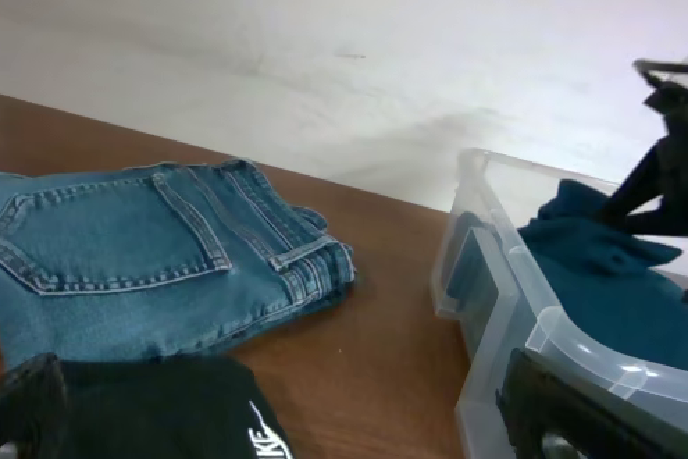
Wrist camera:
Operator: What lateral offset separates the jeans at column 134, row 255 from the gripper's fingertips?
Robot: left by 108mm
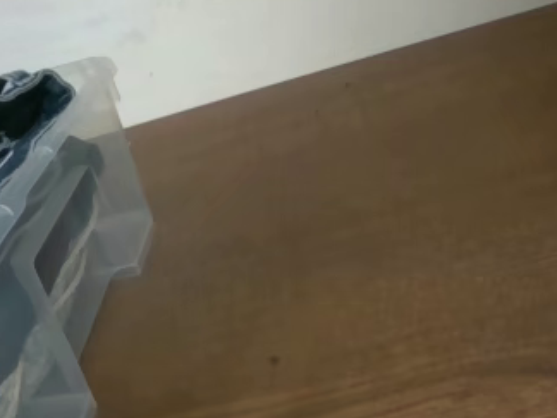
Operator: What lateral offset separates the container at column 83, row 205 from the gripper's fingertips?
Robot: left by 115mm
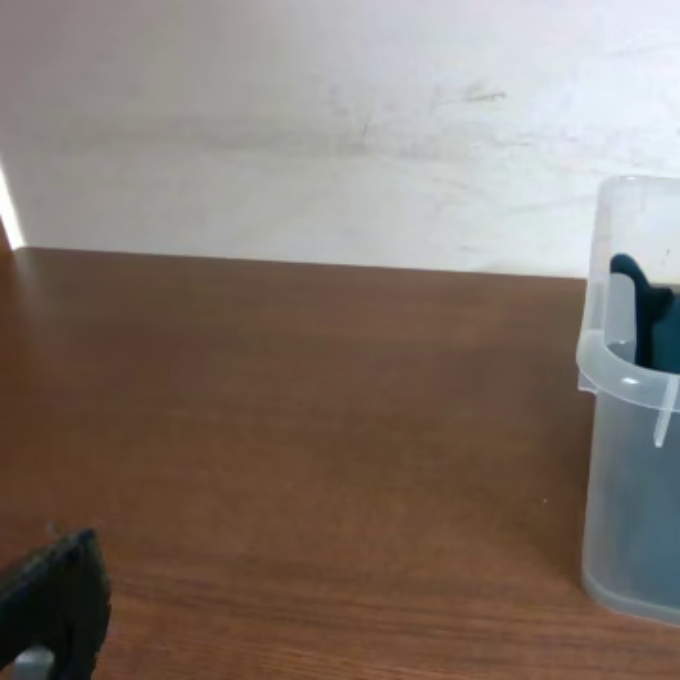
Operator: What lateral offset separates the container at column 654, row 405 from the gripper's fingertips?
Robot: right by 82mm
